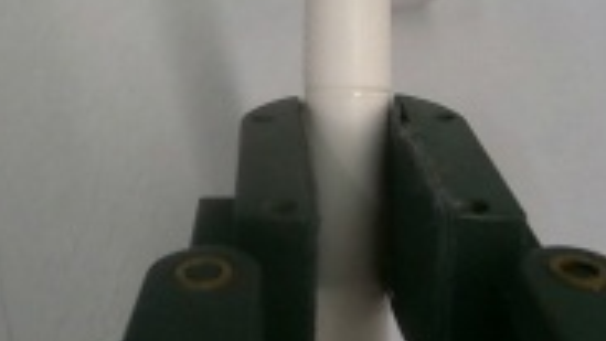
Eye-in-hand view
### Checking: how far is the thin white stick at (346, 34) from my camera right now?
Close to 9.2cm.

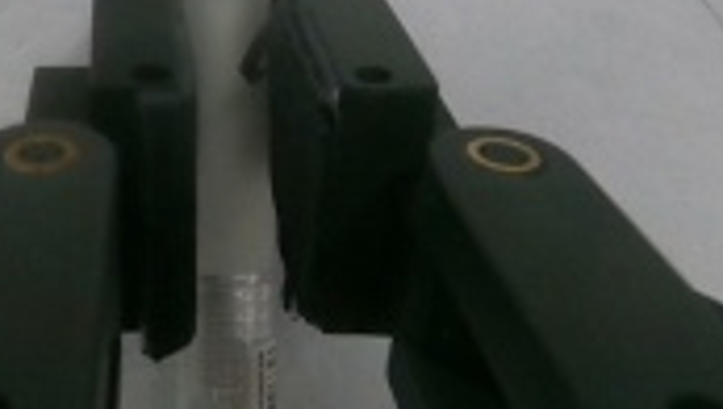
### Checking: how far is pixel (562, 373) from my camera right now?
Close to 6.3cm.

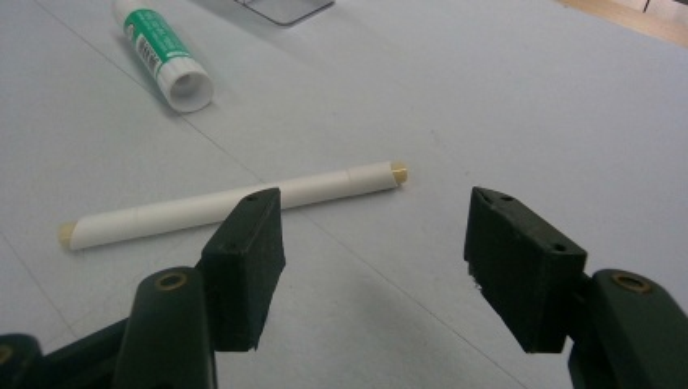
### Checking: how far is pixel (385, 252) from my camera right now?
Close to 15.3cm.

